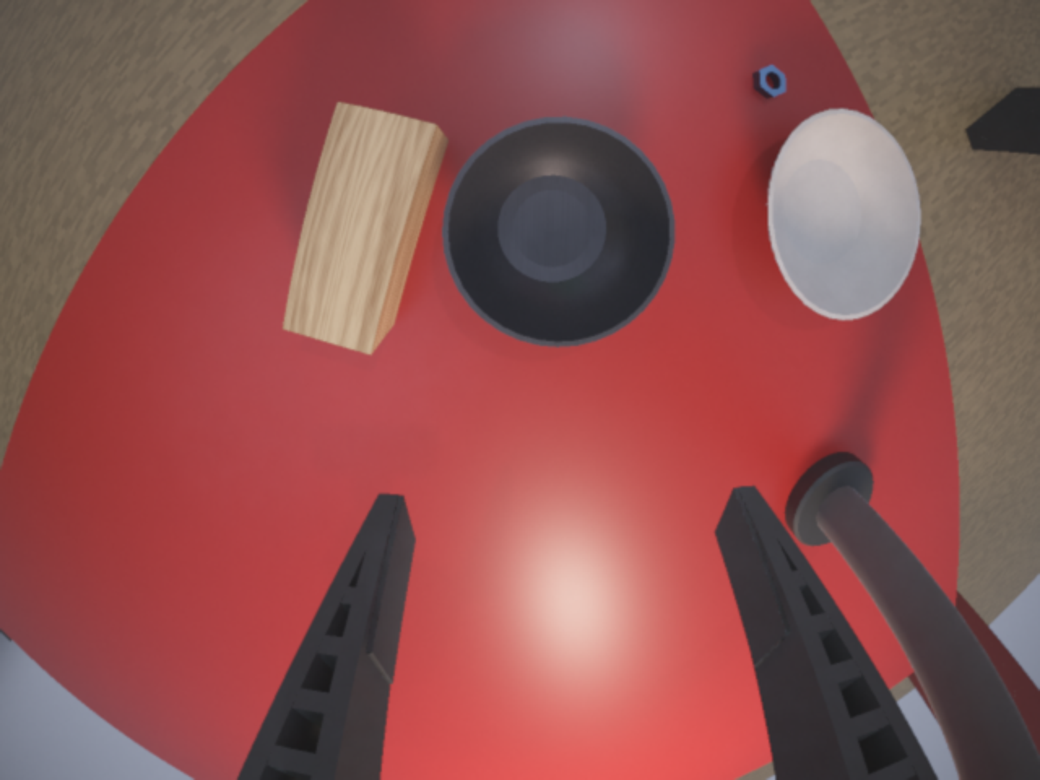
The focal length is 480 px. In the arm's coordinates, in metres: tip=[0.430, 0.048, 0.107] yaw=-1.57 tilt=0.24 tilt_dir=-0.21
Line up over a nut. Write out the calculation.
Nut: pixel (775, 80)
Going straight down, the gripper lands at: (522, 313)
Gap right in the picture ≈ 0.165 m
Gap up in the picture ≈ 0.154 m
Picture right, in the arm's axes = (cos(yaw), sin(yaw)) = (cos(-1.57), sin(-1.57)) = (0.001, -1.000)
Picture up, in the arm's axes = (-sin(yaw), cos(yaw)) = (1.000, 0.001)
Move = gap right × picture right + gap up × picture up = 0.165 × (0.001, -1.000) + 0.154 × (1.000, 0.001) = (0.154, -0.165) m
Goal = tip + move = (0.430, 0.048) + (0.154, -0.165) = (0.584, -0.117) m
Length of the move = √(0.154² + (-0.165)²) = 0.226 m
Lined up before the move (within 0.02 m)? 0.226 ≥ 0.02, so no
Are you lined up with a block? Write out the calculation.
Block: pixel (363, 226)
Going straight down, the gripper lands at: (522, 313)
Gap right in the picture ≈ -0.076 m
Gap up in the picture ≈ 0.054 m
Picture right, in the arm's axes = (cos(yaw), sin(yaw)) = (cos(-1.57), sin(-1.57)) = (0.001, -1.000)
Picture up, in the arm's axes = (-sin(yaw), cos(yaw)) = (1.000, 0.001)
Move = gap right × picture right + gap up × picture up = -0.076 × (0.001, -1.000) + 0.054 × (1.000, 0.001) = (0.054, 0.076) m
Goal = tip + move = (0.430, 0.048) + (0.054, 0.076) = (0.484, 0.124) m
Length of the move = √(0.054² + 0.076²) = 0.093 m
Lined up (within 0.02 m)? 0.093 ≥ 0.02, so no
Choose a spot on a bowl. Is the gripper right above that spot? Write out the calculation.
Bowl: pixel (558, 231)
Going straight down, the gripper lands at: (522, 313)
Gap right in the picture ≈ 0.022 m
Gap up in the picture ≈ 0.045 m
Picture right, in the arm's axes = (cos(yaw), sin(yaw)) = (cos(-1.57), sin(-1.57)) = (0.001, -1.000)
Picture up, in the arm's axes = (-sin(yaw), cos(yaw)) = (1.000, 0.001)
Move = gap right × picture right + gap up × picture up = 0.022 × (0.001, -1.000) + 0.045 × (1.000, 0.001) = (0.045, -0.022) m
Goal = tip + move = (0.430, 0.048) + (0.045, -0.022) = (0.475, 0.026) m
Length of the move = √(0.045² + (-0.022)²) = 0.050 m
Lined up (within 0.02 m)? 0.050 ≥ 0.02, so no
